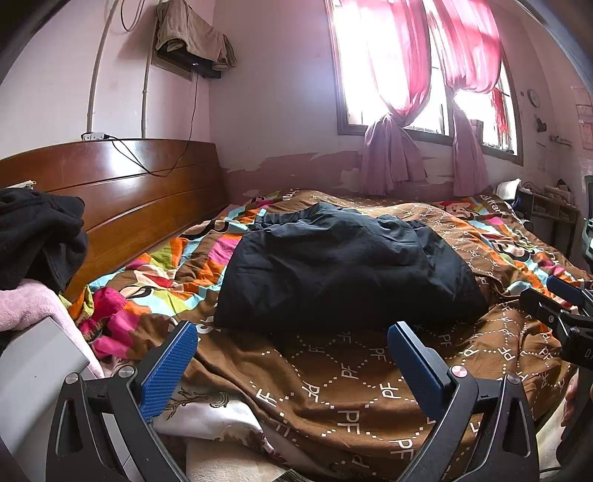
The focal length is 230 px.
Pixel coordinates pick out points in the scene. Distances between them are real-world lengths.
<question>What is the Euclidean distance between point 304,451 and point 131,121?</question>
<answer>Approximately 126.5 centimeters</answer>
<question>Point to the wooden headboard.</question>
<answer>141,193</answer>
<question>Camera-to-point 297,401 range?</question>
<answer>Approximately 23.6 centimeters</answer>
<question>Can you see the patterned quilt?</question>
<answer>Yes</answer>
